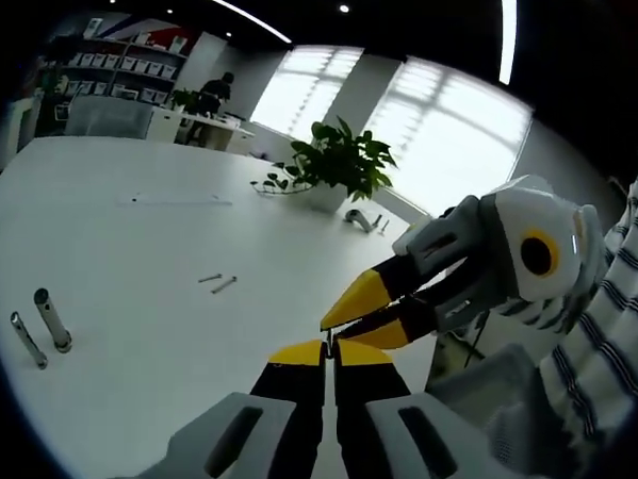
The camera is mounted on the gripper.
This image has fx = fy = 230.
how far the surface at (407, 196) from the surface at (439, 67)
1.76 m
the surface at (175, 176) further than 1.2 m from cam
No
What's the camera-distance offset of the surface at (299, 75) beyond the surface at (439, 67)?
1.16 m
what depth is the surface at (391, 423) at
0.04 m
The surface at (210, 128) or the surface at (407, 196), farther from camera?
The surface at (210, 128)
How far away from the viewer does the surface at (235, 126) sit?
3.02 m
From the surface at (299, 75), how far is the surface at (210, 128)?
1.69 m
